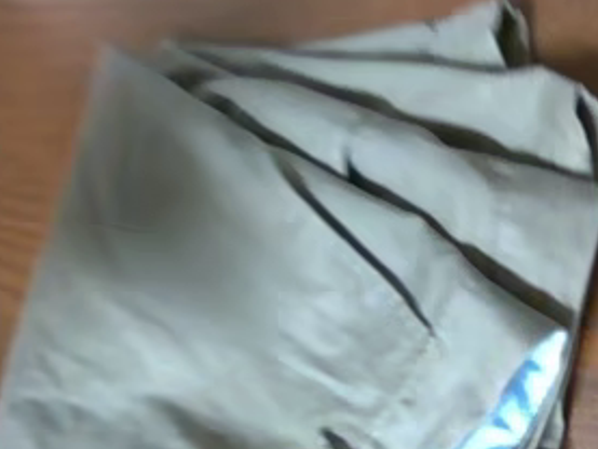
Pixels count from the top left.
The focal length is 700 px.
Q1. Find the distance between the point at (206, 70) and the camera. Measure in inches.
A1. 14.6 inches

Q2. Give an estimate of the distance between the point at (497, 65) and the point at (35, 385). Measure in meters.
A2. 0.281 meters

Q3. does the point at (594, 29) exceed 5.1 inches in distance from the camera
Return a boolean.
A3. true

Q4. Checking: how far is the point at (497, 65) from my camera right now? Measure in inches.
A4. 11.0 inches

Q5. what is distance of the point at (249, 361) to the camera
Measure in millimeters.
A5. 313 millimeters

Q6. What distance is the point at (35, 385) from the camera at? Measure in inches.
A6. 15.1 inches

